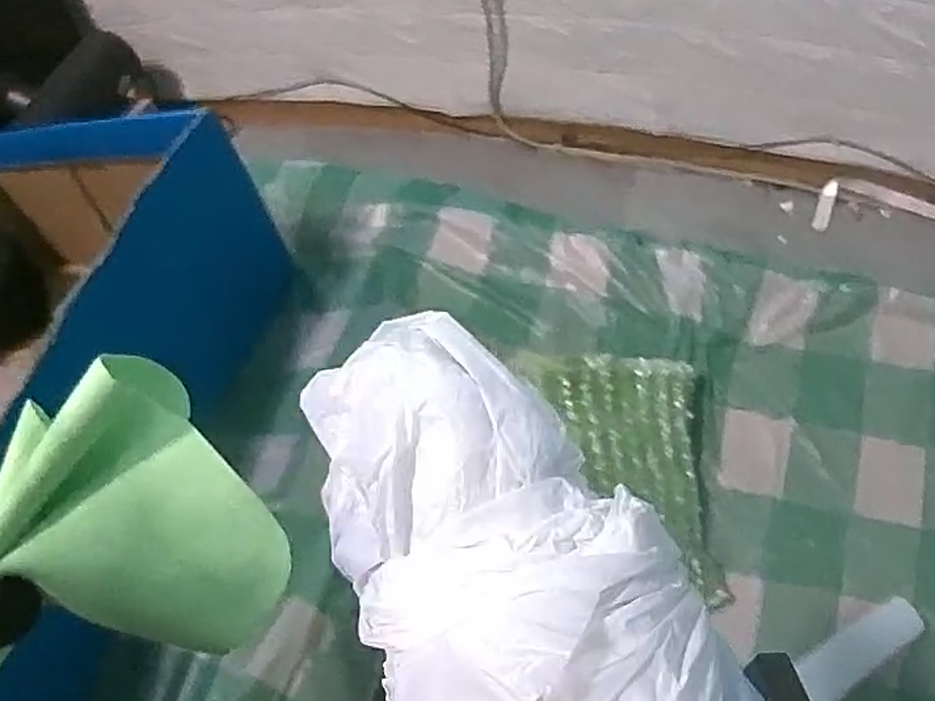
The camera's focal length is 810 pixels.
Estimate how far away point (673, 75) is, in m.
0.830
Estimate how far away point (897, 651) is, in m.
0.288
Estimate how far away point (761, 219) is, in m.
0.878
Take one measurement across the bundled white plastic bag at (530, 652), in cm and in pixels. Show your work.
Physical span ≈ 4.0 cm
Opposite edges: (384, 689), (707, 608)
Span in the image = √((707 − 384)² + (689 − 608)²) = 333 px
